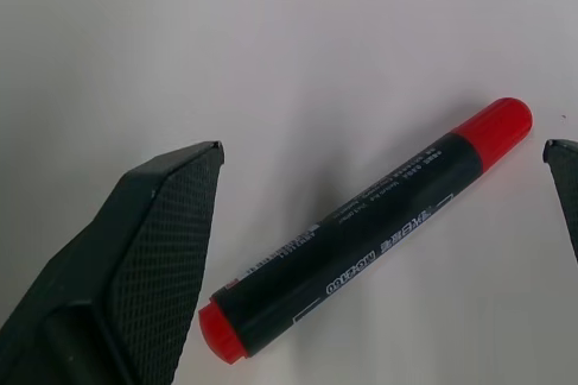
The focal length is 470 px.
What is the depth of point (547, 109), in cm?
17.2
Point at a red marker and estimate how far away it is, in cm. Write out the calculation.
Location: (367, 227)
Edges: (349, 200), (386, 250)
Size in the image = sqrt((386 - 349)^2 + (250 - 200)^2) = 62 px
Actual size ≈ 1.7 cm
Depth = focal length * actual size / size in the image = 470 * 1.7 / 62 = 12.9 cm
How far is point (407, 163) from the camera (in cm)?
14.7
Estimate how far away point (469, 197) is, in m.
0.151
